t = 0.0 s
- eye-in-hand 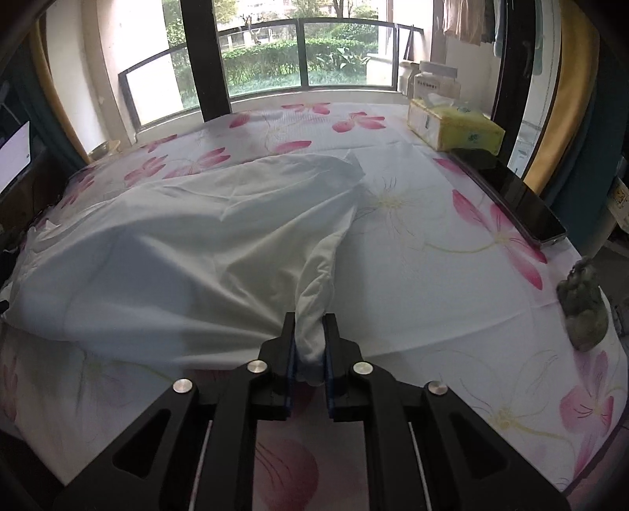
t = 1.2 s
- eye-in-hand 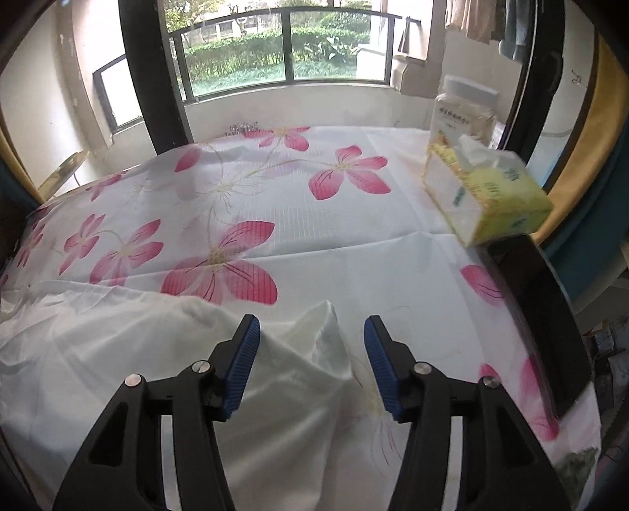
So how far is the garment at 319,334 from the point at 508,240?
~18.5cm.

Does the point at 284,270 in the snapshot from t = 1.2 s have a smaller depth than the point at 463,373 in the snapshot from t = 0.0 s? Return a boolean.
False

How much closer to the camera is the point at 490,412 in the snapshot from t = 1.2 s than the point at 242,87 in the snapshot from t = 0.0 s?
141.6cm.

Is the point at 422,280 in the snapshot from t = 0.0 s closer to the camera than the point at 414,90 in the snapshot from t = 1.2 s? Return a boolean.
True

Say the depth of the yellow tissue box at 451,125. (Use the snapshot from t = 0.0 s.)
~22.0cm.

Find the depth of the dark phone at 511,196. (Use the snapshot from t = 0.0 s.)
~18.0cm.

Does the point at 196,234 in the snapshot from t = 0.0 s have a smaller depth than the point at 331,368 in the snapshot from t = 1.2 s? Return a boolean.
False

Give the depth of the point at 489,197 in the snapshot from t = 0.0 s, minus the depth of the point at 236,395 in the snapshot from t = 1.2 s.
11.1cm.

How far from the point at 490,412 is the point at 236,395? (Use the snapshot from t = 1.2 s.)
~8.9cm.

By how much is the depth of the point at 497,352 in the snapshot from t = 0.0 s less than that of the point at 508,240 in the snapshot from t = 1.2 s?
6.1cm.

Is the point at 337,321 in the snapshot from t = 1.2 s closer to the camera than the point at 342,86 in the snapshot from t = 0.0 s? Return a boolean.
True

